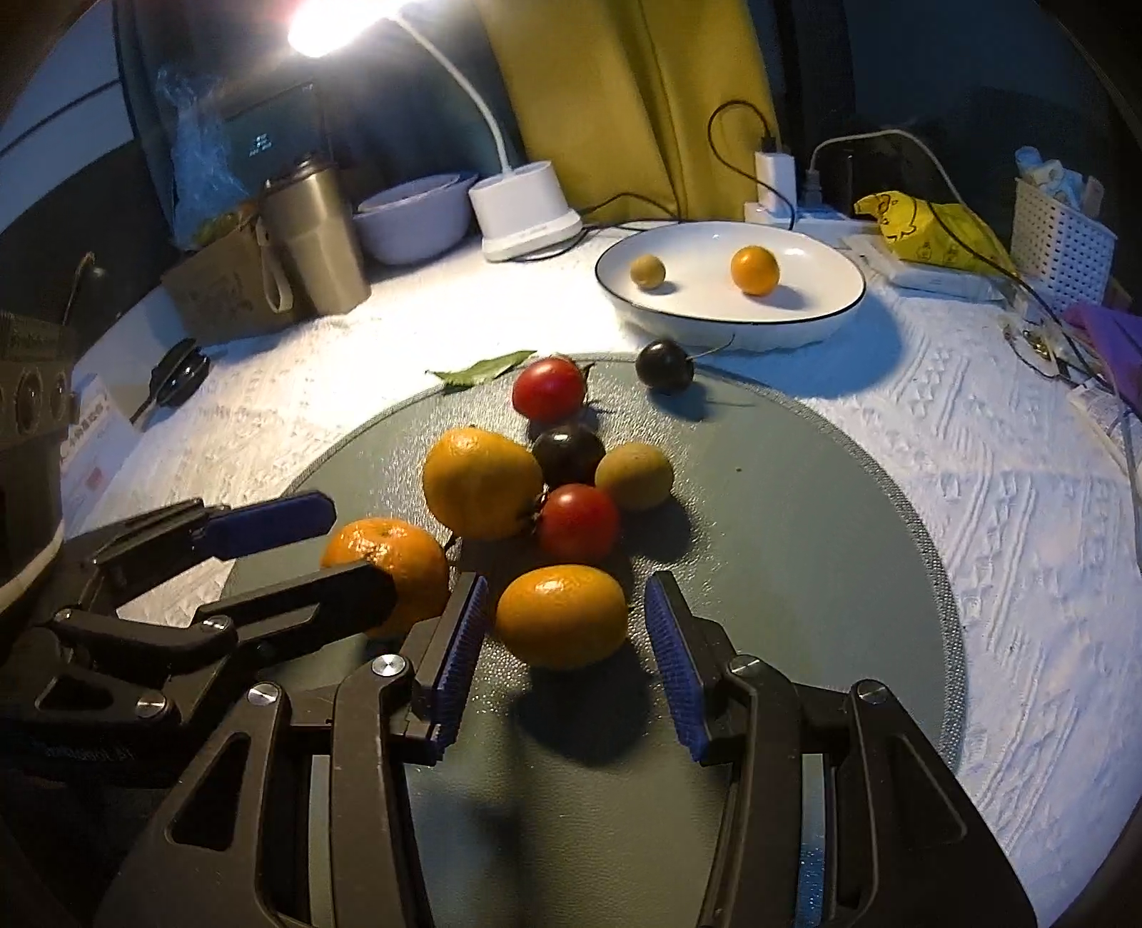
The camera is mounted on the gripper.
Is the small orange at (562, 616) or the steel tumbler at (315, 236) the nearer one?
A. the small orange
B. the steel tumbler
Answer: A
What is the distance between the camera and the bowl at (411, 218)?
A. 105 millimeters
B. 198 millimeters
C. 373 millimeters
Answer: C
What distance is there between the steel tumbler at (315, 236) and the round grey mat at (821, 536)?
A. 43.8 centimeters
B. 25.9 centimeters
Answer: A
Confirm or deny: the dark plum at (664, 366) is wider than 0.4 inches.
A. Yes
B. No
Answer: A
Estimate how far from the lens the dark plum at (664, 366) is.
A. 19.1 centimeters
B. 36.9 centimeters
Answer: A
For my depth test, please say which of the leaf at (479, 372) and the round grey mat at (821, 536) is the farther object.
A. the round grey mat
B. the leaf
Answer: B
